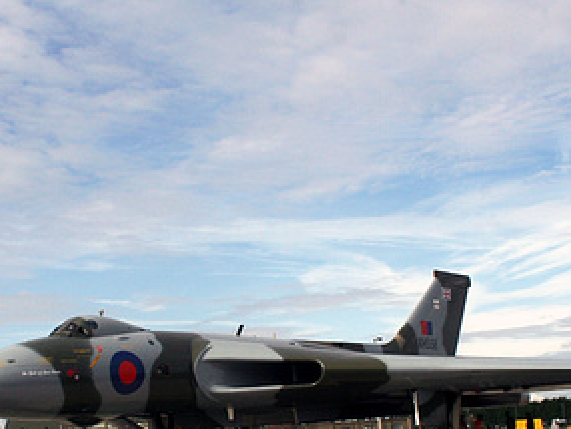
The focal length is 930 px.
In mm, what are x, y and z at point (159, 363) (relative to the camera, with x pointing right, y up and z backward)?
(-3029, -3595, -22042)

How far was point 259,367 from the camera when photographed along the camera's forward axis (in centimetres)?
2402

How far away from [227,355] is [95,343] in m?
3.42

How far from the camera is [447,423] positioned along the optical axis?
25727 mm

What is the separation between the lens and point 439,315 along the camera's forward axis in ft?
105

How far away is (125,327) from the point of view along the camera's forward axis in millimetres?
22420

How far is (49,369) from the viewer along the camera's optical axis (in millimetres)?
19738

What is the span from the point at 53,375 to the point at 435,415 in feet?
36.7

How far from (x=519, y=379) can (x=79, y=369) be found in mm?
11977

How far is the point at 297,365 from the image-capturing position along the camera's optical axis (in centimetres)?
2391

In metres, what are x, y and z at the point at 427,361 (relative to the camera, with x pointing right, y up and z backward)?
(3.71, -3.89, -24.48)

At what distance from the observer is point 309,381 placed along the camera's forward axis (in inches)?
926

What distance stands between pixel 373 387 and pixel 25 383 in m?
9.17

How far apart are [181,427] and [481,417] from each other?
10968 mm

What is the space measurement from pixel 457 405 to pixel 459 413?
0.90 ft

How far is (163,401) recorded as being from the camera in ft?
72.5

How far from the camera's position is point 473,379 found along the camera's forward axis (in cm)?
2451

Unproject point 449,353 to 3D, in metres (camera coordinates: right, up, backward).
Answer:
(5.70, -4.89, -32.60)
